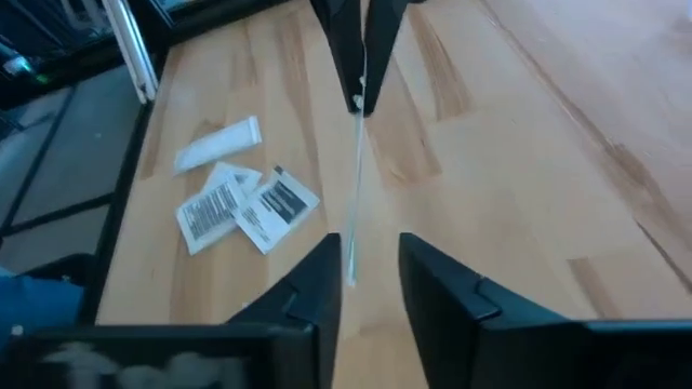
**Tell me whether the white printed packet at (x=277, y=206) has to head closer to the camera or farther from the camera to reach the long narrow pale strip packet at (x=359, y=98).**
Closer.

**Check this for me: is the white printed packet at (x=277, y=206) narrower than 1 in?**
No.

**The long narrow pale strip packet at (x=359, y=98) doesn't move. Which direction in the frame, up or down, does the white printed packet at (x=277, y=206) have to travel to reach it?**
Up.

